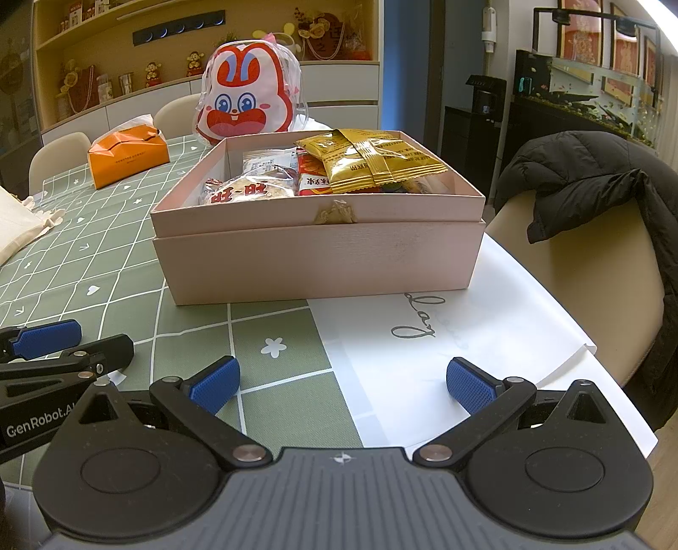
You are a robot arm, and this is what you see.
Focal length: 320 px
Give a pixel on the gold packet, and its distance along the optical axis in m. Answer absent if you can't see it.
<368, 158>, 0.20 meters
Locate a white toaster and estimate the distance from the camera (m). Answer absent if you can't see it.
absent
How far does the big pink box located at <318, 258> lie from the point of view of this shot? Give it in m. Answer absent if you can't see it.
0.18 meters
